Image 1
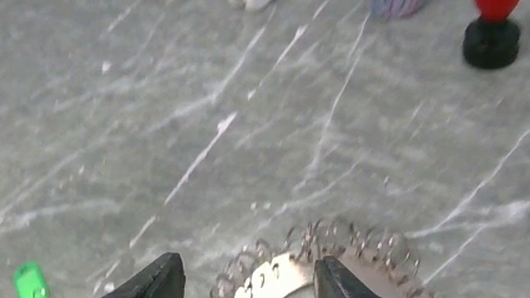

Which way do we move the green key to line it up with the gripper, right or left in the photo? right
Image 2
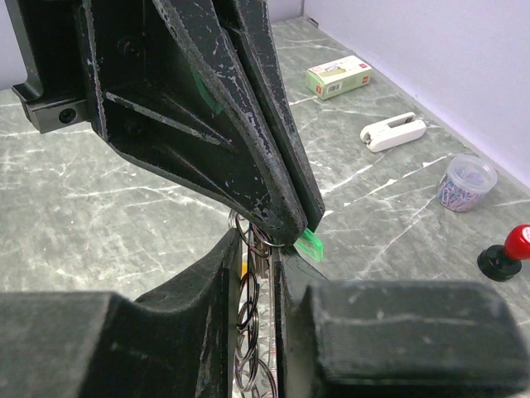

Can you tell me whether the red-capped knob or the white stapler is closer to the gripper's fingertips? the red-capped knob
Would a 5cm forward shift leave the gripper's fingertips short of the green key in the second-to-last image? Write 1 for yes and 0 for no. 1
